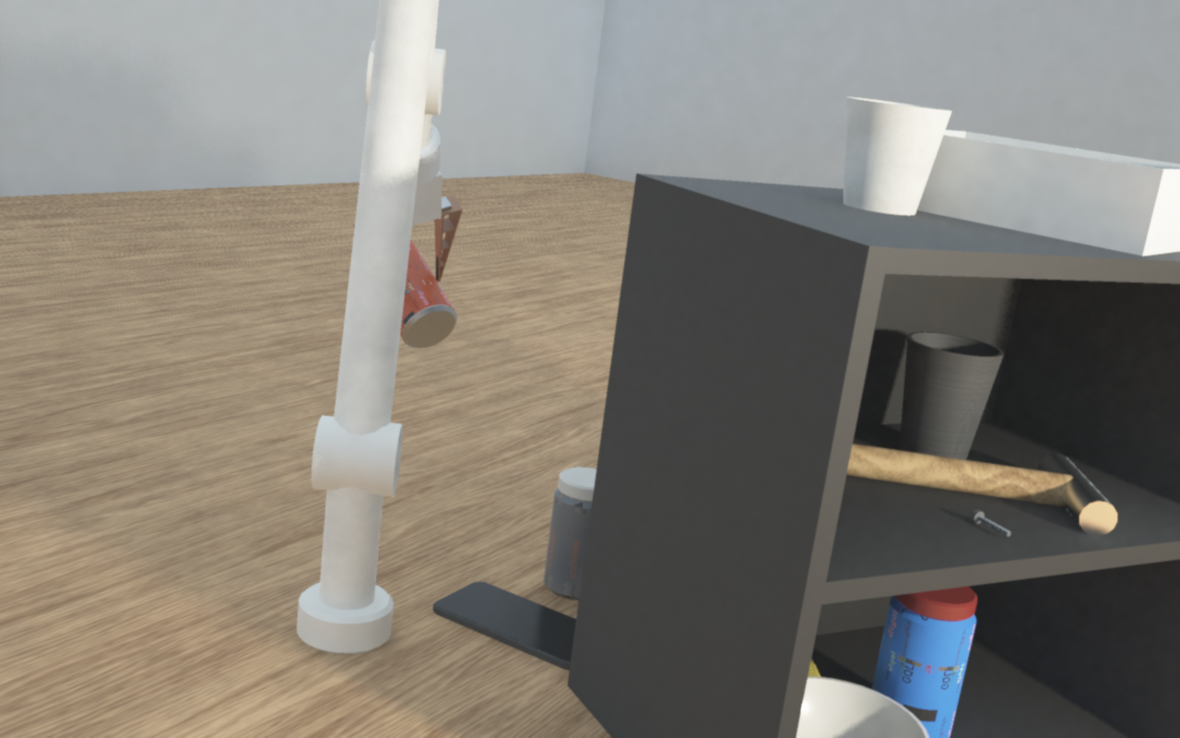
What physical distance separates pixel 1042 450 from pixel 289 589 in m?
0.69

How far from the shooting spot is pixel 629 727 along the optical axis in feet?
3.05

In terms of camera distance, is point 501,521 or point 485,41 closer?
point 501,521

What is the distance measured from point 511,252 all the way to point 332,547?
6.625ft

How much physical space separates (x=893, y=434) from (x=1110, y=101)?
10.853ft

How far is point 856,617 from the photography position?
45.49 inches

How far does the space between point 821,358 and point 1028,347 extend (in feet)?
1.58

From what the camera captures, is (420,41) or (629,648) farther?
(420,41)

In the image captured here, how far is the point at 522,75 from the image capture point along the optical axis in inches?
176.01

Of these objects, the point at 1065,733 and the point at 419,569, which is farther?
the point at 419,569

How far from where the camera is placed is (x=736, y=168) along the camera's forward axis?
464.0cm

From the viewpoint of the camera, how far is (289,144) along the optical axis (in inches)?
140.73

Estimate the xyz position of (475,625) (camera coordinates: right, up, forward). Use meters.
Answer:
(-0.103, -0.230, 1.090)

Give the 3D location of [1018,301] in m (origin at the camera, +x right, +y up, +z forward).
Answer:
(0.398, 0.063, 1.129)

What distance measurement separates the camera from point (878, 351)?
1070 mm

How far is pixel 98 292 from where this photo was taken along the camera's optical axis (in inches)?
82.44

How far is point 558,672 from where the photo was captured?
1.04m

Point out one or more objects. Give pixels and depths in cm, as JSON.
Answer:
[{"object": "jar", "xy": [926, 654], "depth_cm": 94.1}, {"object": "bolt", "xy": [980, 517], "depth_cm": 87.2}]
